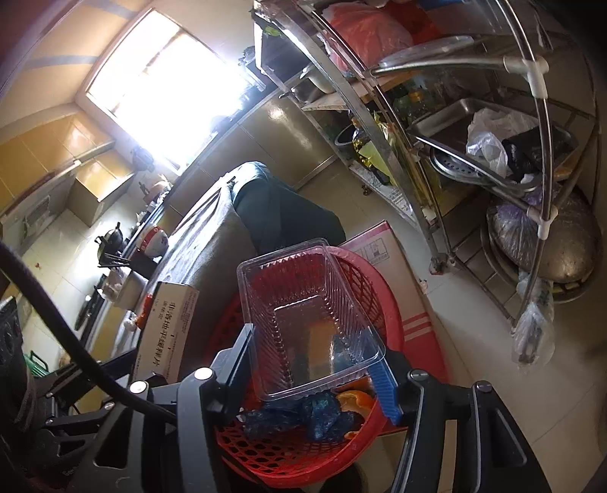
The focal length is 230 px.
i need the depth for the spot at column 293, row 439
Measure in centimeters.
The camera sees the spot at column 293, row 439 at a depth of 20.0 centimeters.
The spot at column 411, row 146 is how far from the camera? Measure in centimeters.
The camera is separated from the spot at column 411, row 146 by 40.0 centimeters.
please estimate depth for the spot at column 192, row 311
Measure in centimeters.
From where the picture was taken, the spot at column 192, row 311 is about 16.3 centimeters away.
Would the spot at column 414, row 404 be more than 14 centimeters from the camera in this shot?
no
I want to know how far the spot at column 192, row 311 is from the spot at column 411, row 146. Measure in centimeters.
From the spot at column 192, row 311 to the spot at column 411, row 146 it is 47.7 centimeters.
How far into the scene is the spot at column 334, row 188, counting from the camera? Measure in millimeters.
The spot at column 334, row 188 sits 1444 millimeters from the camera.
